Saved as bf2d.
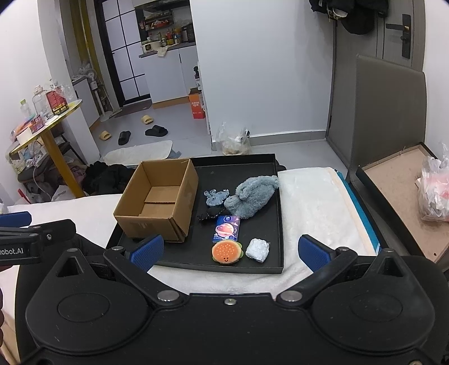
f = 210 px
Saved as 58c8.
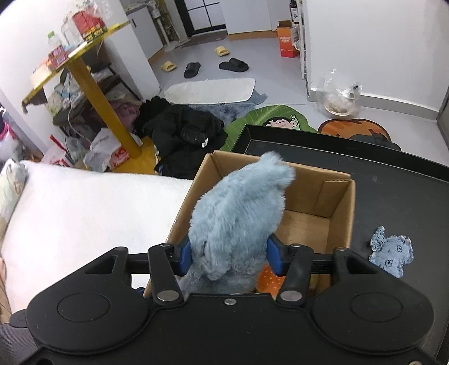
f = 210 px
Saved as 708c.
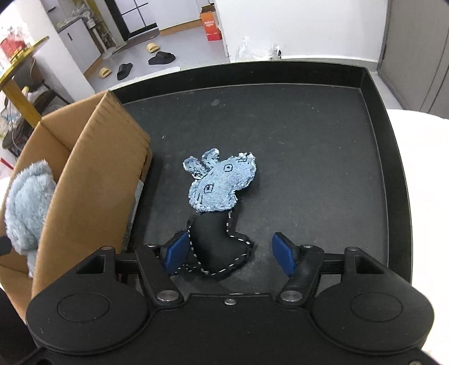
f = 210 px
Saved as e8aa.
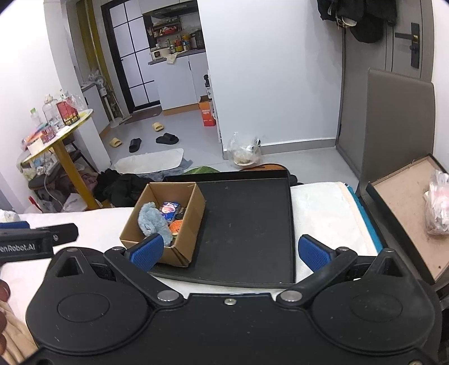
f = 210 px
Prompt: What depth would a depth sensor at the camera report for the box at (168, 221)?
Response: Somewhere near 20.5 inches.

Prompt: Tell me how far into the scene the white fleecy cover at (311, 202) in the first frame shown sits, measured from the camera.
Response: About 18.5 inches from the camera.

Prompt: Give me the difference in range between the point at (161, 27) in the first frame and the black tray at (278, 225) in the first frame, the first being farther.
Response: Roughly 59.7 inches farther from the camera.

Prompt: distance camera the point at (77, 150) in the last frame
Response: 49.2 inches, roughly.

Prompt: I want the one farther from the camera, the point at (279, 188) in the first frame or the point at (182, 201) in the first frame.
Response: It would be the point at (279, 188) in the first frame.

